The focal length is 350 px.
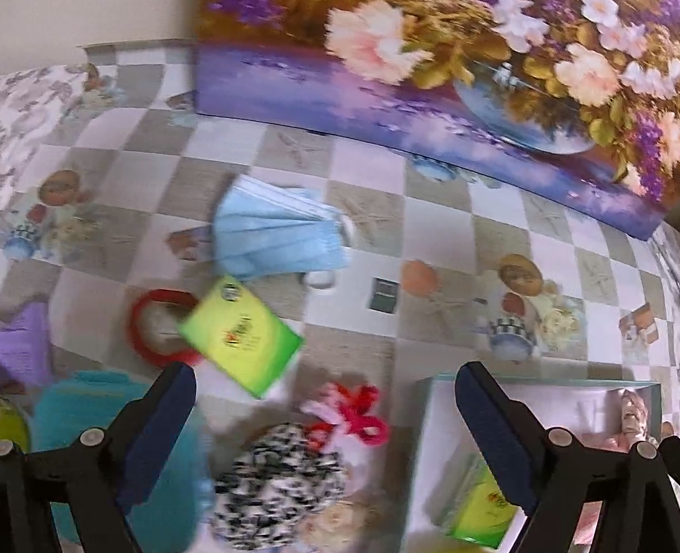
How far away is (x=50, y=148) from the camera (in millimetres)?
253

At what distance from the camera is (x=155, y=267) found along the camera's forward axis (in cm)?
23.1

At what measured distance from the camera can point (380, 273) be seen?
0.26 m

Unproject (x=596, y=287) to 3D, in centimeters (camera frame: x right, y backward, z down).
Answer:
(27.4, -29.8, 1.3)

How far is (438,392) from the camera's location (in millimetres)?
227

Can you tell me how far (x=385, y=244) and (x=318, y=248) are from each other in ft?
0.22

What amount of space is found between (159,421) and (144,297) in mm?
154

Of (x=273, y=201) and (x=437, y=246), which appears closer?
(x=273, y=201)

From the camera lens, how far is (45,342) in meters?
0.18

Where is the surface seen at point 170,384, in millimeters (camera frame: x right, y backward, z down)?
(-48, -88, 31)

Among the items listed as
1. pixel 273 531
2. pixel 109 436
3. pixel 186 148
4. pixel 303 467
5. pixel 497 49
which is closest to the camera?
pixel 109 436

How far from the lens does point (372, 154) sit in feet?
1.01

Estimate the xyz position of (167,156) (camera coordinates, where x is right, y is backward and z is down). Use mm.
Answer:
(-153, -270, -107)

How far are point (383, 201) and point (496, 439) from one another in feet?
0.76

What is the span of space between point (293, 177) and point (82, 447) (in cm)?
25.6

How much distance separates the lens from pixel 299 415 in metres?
0.21

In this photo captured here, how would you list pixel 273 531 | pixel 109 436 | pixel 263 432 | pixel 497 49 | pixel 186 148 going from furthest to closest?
pixel 186 148
pixel 497 49
pixel 263 432
pixel 273 531
pixel 109 436

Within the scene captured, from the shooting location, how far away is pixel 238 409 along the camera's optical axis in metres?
0.20

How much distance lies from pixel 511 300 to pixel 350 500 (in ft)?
0.66

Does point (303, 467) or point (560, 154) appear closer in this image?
point (303, 467)

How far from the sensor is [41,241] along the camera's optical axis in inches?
8.53

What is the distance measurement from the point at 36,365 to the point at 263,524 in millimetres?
185

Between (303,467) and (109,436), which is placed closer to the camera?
(109,436)
